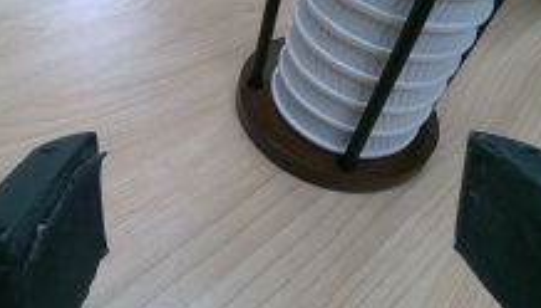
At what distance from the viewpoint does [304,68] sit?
24.0 centimetres

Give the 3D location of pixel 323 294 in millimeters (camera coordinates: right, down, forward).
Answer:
(21, 56, 219)

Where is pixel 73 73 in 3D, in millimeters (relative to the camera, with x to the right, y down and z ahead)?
(-101, -41, 265)

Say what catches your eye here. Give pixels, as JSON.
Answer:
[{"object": "wire holder", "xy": [343, 147]}]

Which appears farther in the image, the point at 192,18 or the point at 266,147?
the point at 192,18

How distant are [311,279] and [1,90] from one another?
0.552ft

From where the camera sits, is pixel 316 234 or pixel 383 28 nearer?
pixel 383 28

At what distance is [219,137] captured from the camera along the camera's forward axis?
26.0 centimetres

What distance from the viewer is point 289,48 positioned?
24.7 cm

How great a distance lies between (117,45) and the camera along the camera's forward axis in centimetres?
28.7

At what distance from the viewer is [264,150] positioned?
10.17 inches

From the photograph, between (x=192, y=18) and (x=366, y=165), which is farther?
(x=192, y=18)

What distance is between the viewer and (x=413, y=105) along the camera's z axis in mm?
240

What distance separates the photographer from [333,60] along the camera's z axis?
22.3cm

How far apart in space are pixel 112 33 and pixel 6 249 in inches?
9.76

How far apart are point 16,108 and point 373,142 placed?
16.7 cm

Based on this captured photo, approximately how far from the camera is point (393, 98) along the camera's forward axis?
0.23 m
